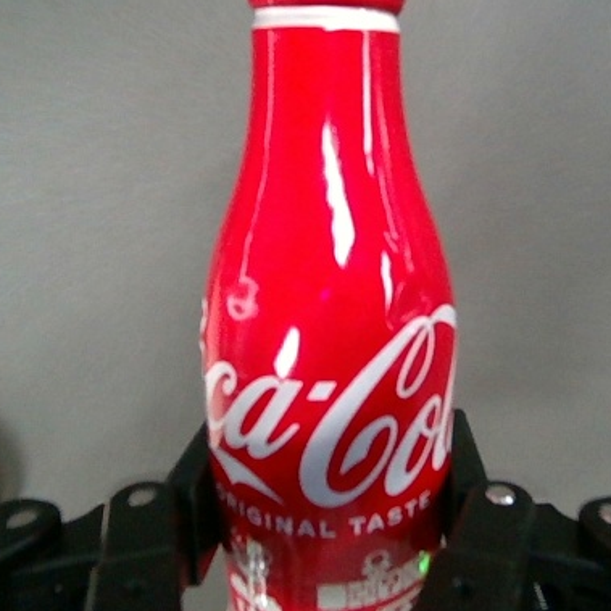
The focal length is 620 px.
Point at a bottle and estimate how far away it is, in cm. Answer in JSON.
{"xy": [326, 329], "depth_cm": 9.6}
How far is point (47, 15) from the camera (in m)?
0.243
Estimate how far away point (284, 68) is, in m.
0.099
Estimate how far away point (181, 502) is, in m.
0.111
